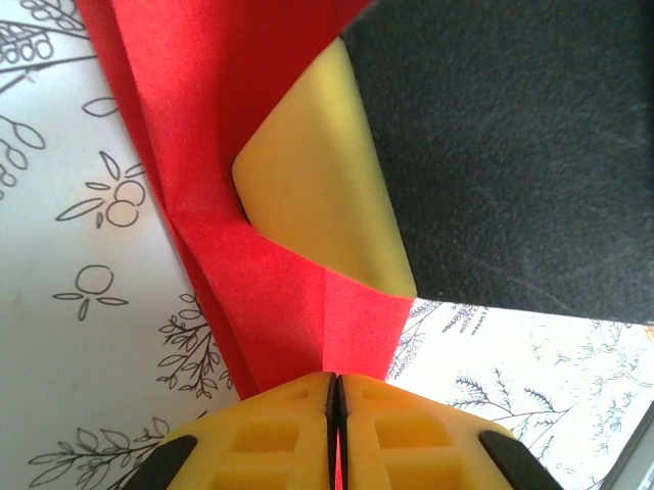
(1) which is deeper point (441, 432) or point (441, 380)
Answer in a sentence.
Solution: Comparing point (441, 380) and point (441, 432), the more distant object is point (441, 380).
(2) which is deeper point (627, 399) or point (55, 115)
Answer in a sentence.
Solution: Comparing point (55, 115) and point (627, 399), the more distant object is point (627, 399).
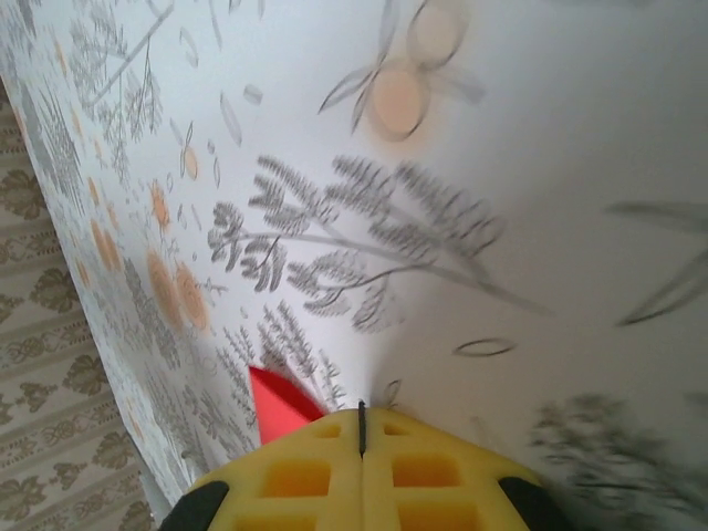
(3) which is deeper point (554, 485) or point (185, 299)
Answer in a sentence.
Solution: Comparing point (185, 299) and point (554, 485), the more distant object is point (185, 299).
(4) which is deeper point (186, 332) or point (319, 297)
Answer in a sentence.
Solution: Comparing point (319, 297) and point (186, 332), the more distant object is point (186, 332).
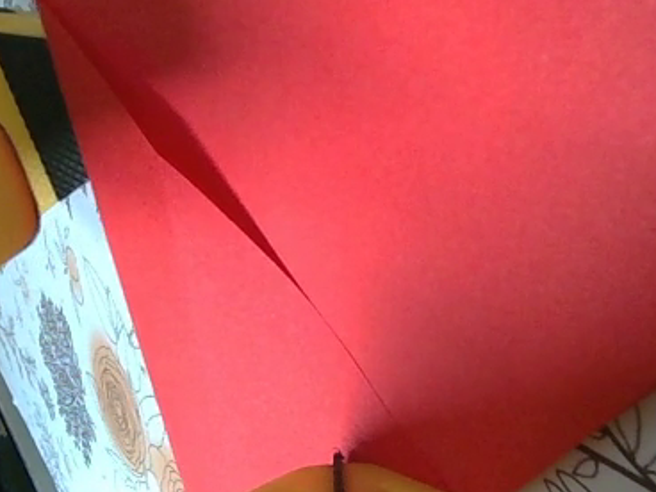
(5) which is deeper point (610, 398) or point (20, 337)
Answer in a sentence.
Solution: Comparing point (20, 337) and point (610, 398), the more distant object is point (20, 337).
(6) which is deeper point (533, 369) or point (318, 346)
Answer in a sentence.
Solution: Comparing point (318, 346) and point (533, 369), the more distant object is point (318, 346).
